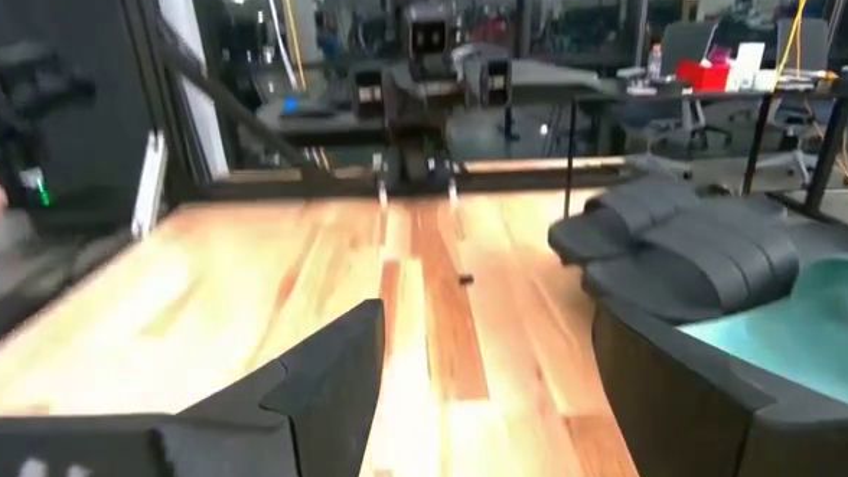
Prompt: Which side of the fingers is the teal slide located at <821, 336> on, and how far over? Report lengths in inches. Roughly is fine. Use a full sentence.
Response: To be in line with the teal slide located at <821, 336>, the fingertips should slide 8 in to the right.

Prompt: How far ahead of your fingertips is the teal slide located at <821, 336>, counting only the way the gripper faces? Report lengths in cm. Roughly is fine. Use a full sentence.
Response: Looking down the gripper's axis, the fingertips are behind the teal slide located at <821, 336> by 14 cm.

